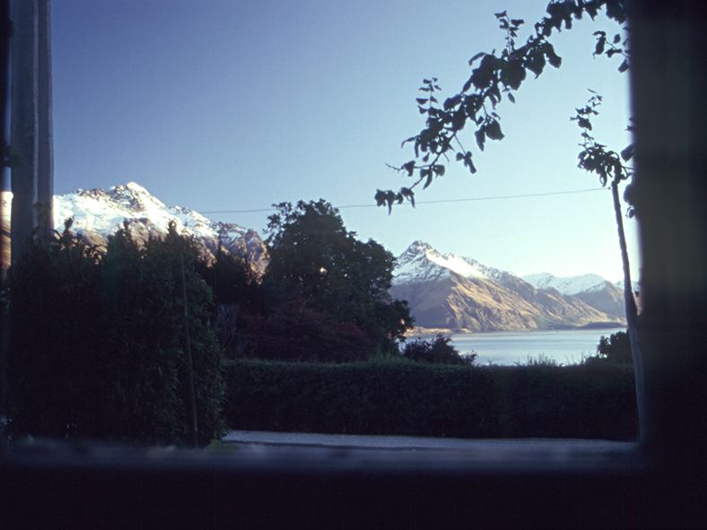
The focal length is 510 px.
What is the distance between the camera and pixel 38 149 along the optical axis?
11.5 feet

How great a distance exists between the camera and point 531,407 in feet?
33.1

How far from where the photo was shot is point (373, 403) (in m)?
11.2

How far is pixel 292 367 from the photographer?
38.8 ft

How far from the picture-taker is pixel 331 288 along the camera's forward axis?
70.6ft

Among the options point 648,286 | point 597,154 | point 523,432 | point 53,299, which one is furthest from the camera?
point 523,432

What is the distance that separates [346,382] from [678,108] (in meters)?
11.1

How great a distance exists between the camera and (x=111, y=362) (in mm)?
3489

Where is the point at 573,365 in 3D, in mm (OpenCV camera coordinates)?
(4382, 1999, 10039)

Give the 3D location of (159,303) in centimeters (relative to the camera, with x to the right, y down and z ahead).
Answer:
(-161, 32, 423)

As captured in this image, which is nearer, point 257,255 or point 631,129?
point 631,129

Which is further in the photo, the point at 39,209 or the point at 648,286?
the point at 39,209

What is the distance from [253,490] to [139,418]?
325 centimetres

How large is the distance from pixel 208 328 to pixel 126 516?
4393mm

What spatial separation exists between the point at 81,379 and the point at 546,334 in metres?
25.0

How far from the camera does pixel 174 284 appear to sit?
14.9 feet

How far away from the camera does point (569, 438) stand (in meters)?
9.78

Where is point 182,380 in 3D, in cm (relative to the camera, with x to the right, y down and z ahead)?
(-153, 104, 457)

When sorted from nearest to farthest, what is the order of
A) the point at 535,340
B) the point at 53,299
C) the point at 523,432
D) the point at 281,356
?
the point at 53,299
the point at 523,432
the point at 281,356
the point at 535,340

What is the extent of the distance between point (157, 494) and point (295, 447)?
294 mm

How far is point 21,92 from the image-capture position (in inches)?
117

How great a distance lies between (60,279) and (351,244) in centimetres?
2157

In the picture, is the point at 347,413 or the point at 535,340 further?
the point at 535,340
